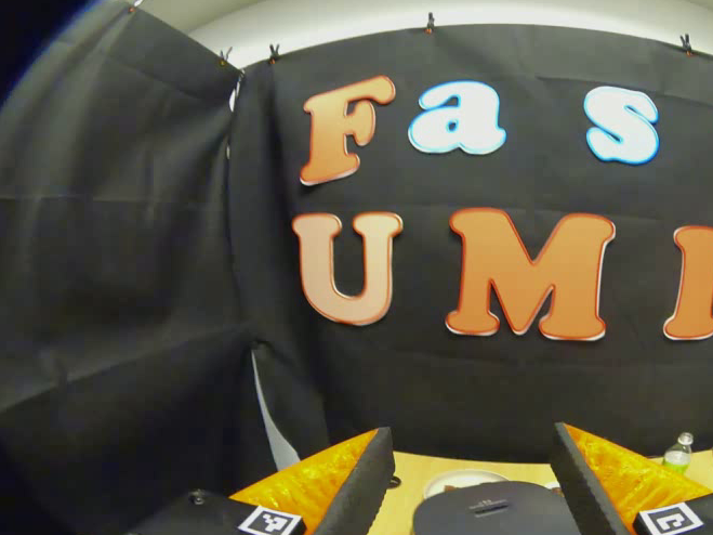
- point (351, 400)/point (655, 419) closer to camera: Point (655, 419)
- point (702, 416) depth from viewpoint: 0.470 meters
- point (563, 152) or point (626, 466) farther away: Point (563, 152)
- measured depth of point (362, 180): 0.836 meters
- point (478, 194) z distance from camera: 0.714 meters
- 3D distance between point (478, 194) and point (626, 466): 0.717 meters
